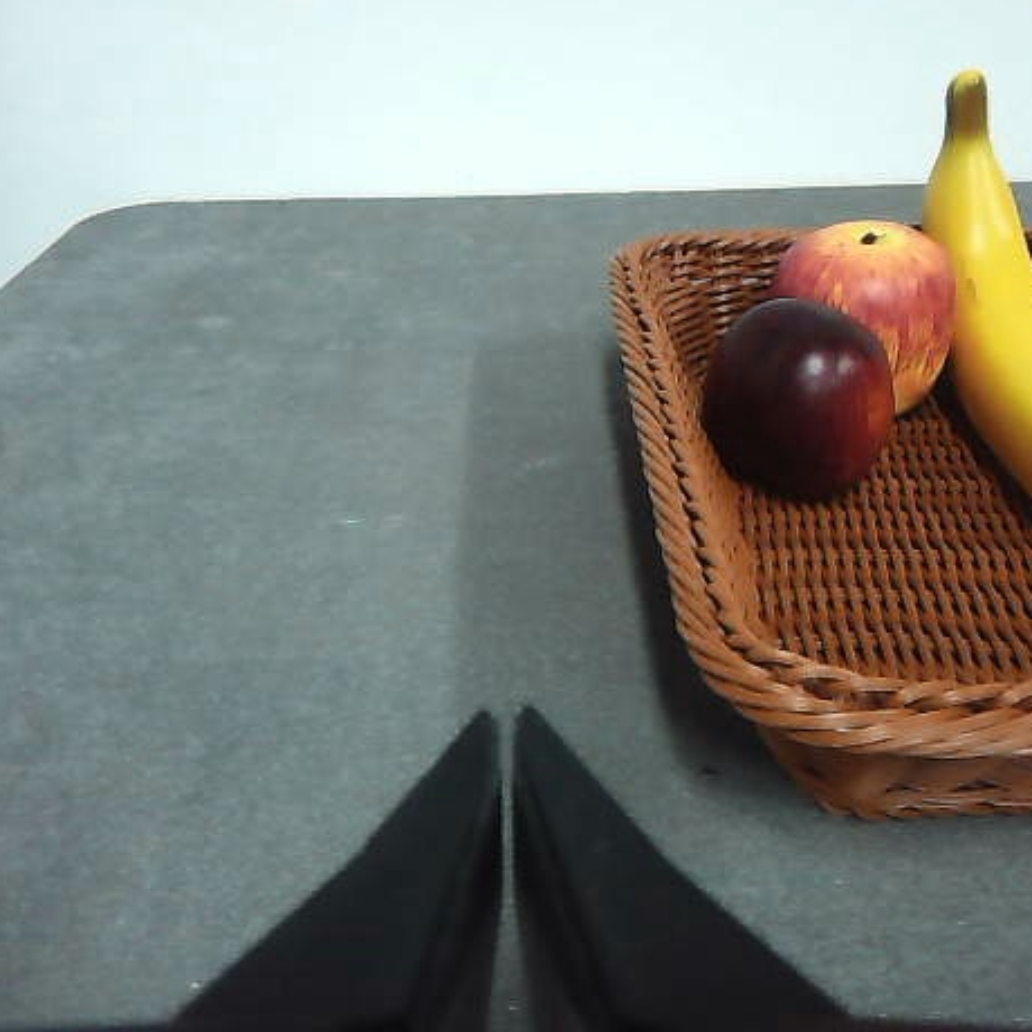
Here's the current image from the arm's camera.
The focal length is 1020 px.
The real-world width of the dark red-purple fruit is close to 6.2 centimetres.
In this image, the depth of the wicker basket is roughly 29.0 centimetres.
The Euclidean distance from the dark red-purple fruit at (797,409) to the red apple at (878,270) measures 7.4 centimetres.
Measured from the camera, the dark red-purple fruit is 32.5 centimetres away.
